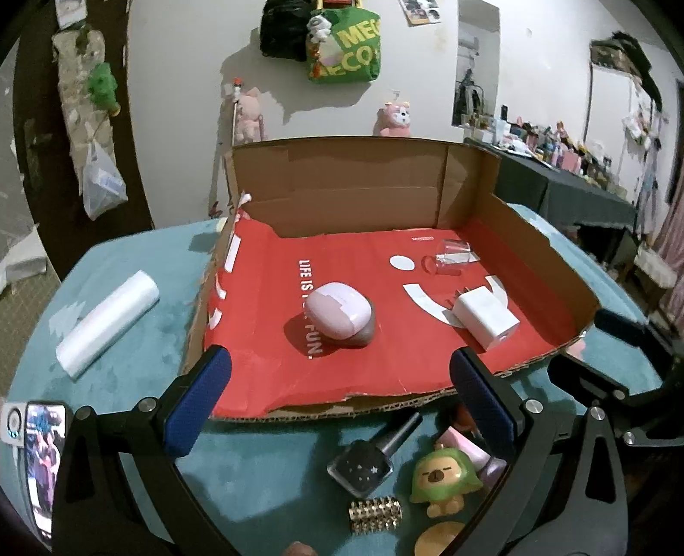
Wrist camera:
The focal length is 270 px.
[INFO] depth reading for the spot at pixel x=541, y=288 (cm): 25.2
[INFO] the spot at pixel x=359, y=491 distance from viewpoint (cm): 12.2
[INFO] camera-to-spot at pixel x=275, y=341 distance (cm): 22.3
[INFO] measured depth of the spot at pixel x=395, y=463 (cm): 14.9
[INFO] the spot at pixel x=472, y=173 depth from viewpoint (cm): 33.8
[INFO] the spot at pixel x=331, y=186 depth from viewpoint (cm): 32.7
[INFO] the spot at pixel x=470, y=338 camera distance (cm): 23.2
[INFO] point-to-point distance the spot at pixel x=275, y=341–the spot at pixel x=395, y=463 (cm): 14.1
